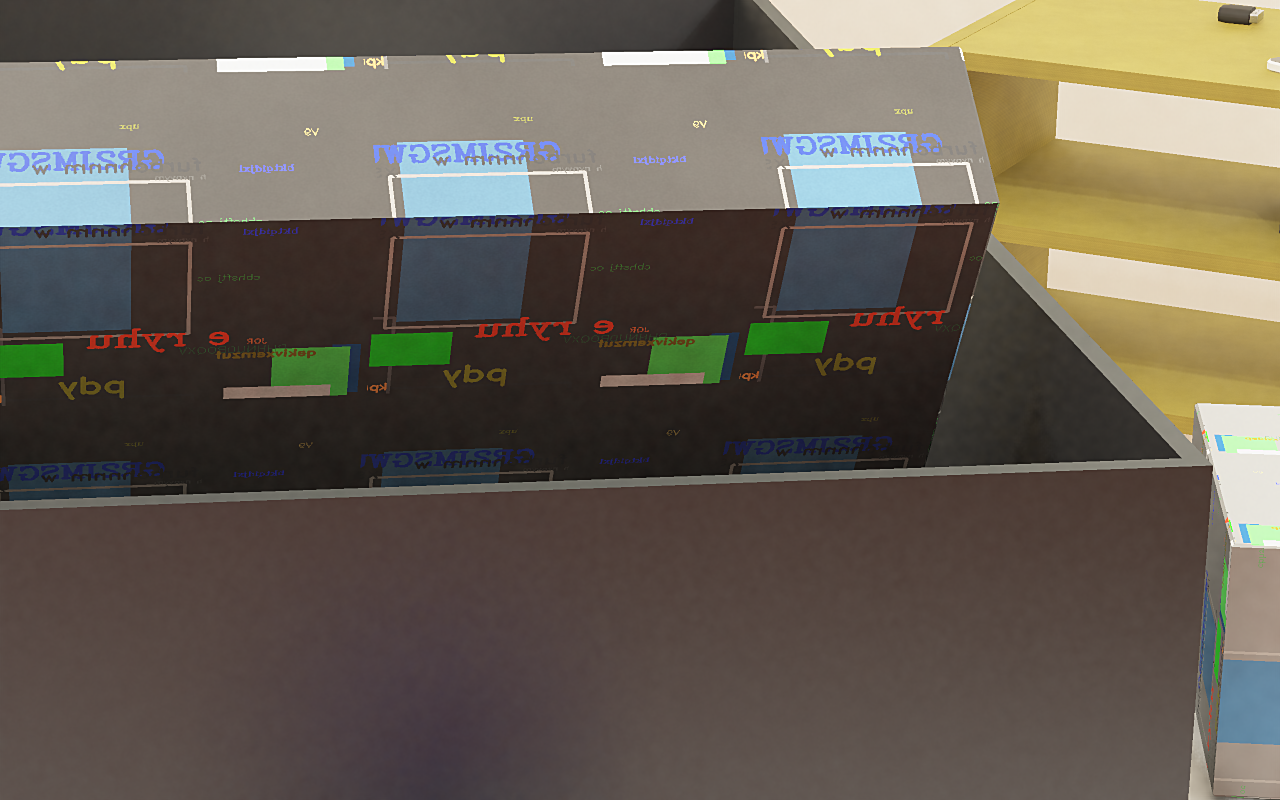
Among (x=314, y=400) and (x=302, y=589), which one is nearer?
(x=302, y=589)

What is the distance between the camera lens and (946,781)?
931mm

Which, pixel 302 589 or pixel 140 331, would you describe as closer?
pixel 302 589

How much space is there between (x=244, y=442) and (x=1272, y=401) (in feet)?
6.531

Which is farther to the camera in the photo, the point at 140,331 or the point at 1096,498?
the point at 140,331

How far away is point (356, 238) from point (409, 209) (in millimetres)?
16

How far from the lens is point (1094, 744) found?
934mm

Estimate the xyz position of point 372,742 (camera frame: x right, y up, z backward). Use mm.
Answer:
(-66, -84, -901)

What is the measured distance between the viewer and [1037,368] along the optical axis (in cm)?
104.9

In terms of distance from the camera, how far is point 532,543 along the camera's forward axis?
0.891 meters

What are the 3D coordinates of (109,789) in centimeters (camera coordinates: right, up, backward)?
(-13.0, -9.5, -89.3)

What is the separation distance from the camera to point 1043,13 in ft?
9.861

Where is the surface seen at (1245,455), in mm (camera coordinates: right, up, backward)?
(176, -16, -1062)

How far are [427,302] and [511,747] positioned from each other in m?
0.135

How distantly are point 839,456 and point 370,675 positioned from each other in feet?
0.687

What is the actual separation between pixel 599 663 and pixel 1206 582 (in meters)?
0.229

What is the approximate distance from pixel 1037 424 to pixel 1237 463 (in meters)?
0.059

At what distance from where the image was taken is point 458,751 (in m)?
0.905

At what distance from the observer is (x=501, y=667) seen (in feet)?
2.953

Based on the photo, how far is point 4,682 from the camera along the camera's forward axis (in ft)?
2.886

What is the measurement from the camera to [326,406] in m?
1.007
